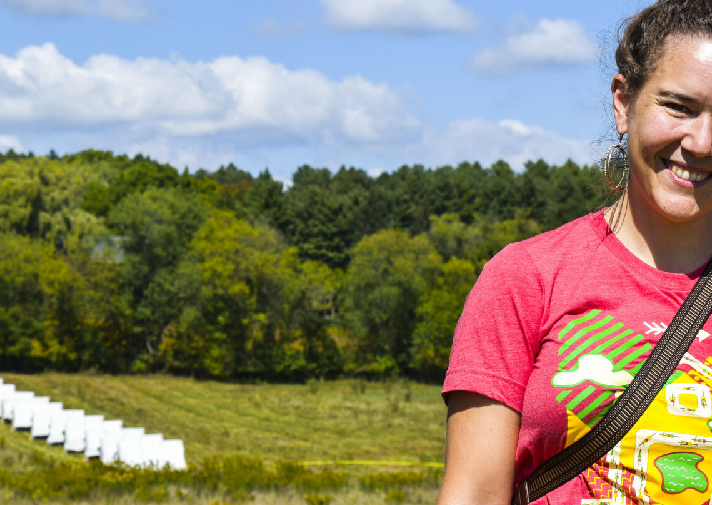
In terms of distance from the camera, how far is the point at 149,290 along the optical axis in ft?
188

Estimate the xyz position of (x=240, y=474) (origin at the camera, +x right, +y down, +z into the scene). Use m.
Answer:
(-2.53, 4.85, 20.95)

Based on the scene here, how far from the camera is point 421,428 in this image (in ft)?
140

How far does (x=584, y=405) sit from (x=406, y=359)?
193 ft

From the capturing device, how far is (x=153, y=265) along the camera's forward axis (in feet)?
192

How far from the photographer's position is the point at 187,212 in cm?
6188

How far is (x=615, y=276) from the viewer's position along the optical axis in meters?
2.00

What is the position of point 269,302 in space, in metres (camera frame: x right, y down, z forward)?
(-5.22, 3.04, 58.28)

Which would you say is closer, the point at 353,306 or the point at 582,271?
the point at 582,271

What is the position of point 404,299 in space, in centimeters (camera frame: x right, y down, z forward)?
(303, 295, 6012)

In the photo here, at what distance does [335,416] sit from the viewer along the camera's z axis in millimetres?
46205

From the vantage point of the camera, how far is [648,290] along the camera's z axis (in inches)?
79.0

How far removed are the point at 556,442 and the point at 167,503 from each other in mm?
15218

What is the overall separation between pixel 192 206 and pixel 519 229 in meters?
21.0

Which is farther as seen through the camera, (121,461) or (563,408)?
(121,461)

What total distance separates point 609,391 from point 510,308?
0.83ft

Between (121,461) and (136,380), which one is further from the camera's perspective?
(136,380)

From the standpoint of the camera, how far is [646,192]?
206cm

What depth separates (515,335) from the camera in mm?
1905

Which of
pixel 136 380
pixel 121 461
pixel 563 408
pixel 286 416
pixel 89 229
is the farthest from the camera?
pixel 89 229

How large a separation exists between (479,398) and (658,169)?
632mm

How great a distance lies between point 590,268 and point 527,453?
0.41 meters

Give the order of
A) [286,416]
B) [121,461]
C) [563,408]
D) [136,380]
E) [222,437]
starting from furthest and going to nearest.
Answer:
[136,380], [286,416], [222,437], [121,461], [563,408]
